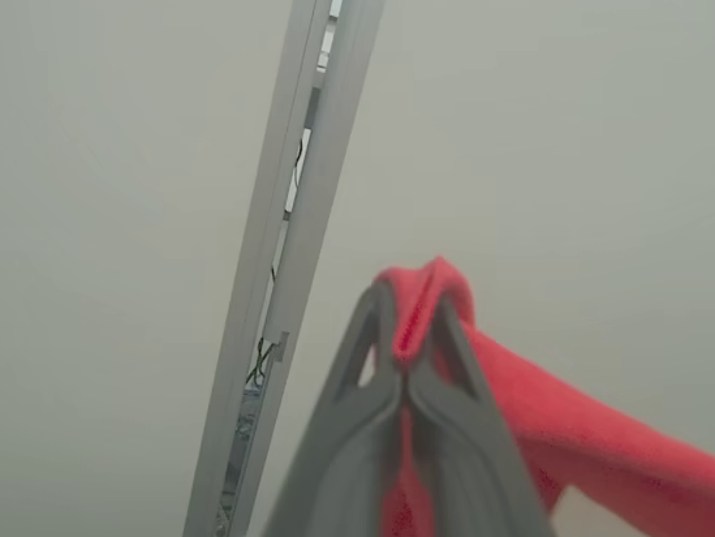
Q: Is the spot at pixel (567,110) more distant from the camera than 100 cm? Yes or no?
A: no
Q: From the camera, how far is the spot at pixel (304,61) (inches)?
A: Around 21.2 in.
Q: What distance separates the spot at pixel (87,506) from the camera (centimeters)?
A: Roughly 65.9 cm.
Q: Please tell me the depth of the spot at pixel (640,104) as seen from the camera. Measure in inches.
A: Close to 24.5 in.
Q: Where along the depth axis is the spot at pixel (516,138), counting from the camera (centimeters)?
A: The camera is 60.9 cm from the spot at pixel (516,138).
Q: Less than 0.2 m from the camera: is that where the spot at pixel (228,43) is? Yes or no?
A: no
